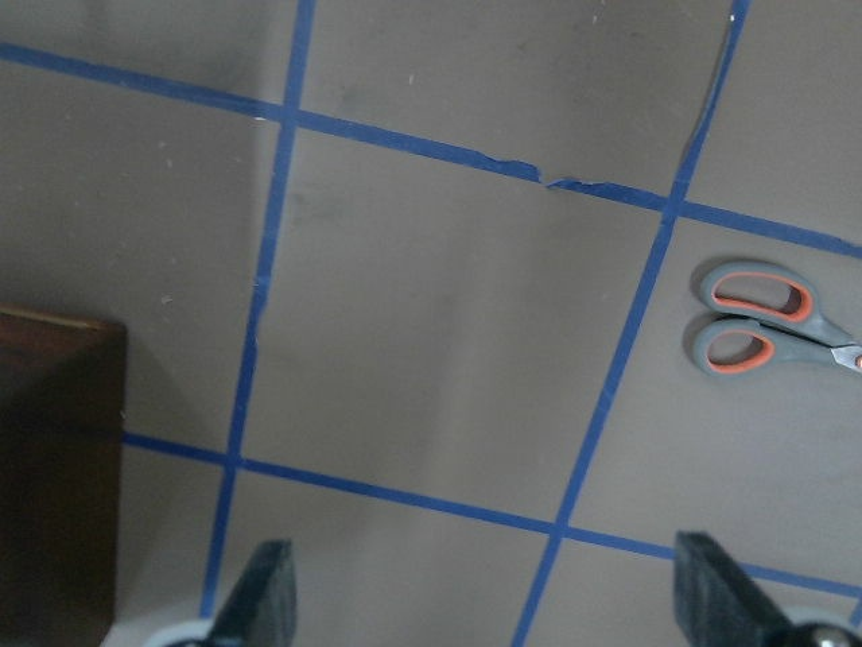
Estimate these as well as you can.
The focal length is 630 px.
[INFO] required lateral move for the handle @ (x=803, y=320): right
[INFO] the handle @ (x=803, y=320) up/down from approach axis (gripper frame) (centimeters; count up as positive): 3.7
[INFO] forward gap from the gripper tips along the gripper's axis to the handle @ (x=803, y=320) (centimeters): 23.7
